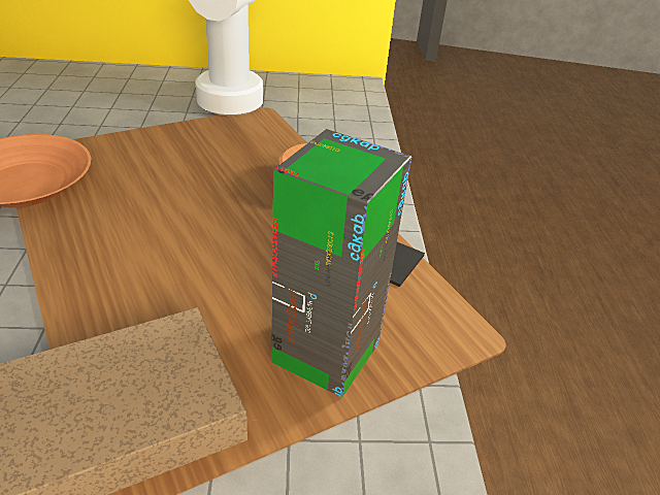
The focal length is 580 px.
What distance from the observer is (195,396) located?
1.311 ft

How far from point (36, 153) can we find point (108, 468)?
17.63 inches

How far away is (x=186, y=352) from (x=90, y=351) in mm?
68

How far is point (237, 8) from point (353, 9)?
0.262 metres

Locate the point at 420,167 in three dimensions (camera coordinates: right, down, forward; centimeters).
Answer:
(38.2, -33.9, 247.8)

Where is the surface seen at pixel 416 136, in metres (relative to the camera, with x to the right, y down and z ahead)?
(0.397, -0.511, 2.696)

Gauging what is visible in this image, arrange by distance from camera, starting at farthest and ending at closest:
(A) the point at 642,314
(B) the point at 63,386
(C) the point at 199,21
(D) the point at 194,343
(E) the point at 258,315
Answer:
1. (A) the point at 642,314
2. (C) the point at 199,21
3. (E) the point at 258,315
4. (D) the point at 194,343
5. (B) the point at 63,386

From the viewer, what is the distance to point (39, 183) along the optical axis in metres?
0.641

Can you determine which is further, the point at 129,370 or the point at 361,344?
the point at 361,344

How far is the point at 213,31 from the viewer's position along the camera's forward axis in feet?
2.470

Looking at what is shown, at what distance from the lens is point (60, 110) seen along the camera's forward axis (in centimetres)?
78.9

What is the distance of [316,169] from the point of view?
1.183 ft

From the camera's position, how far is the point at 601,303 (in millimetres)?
1879

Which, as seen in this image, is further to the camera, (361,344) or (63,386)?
(361,344)

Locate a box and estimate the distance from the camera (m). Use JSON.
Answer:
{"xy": [333, 255], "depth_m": 0.372}

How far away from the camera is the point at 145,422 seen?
0.381m

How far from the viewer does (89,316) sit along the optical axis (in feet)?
1.632
